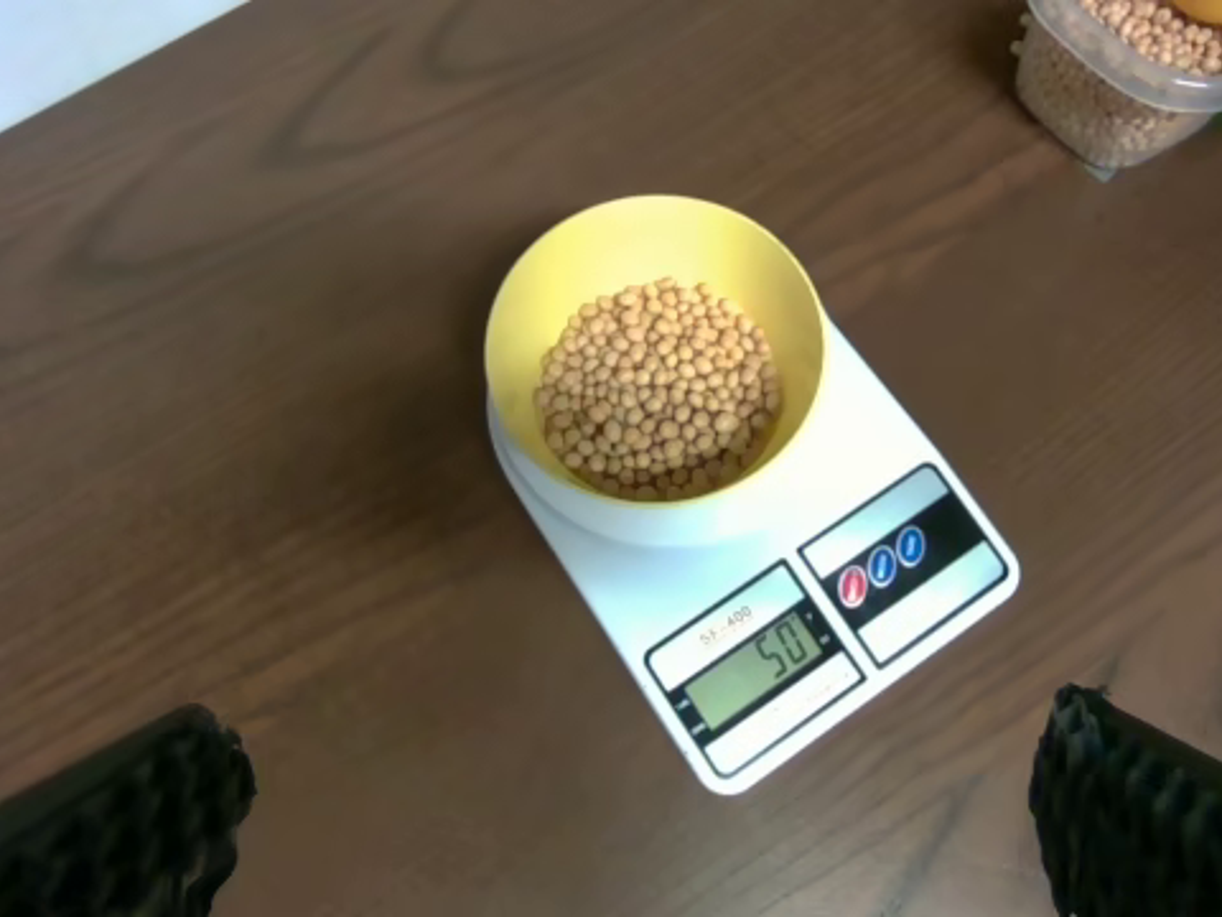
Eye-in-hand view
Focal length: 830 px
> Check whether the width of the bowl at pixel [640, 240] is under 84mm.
nope
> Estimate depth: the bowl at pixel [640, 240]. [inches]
12.7in
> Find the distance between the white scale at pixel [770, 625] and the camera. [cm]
32.0cm
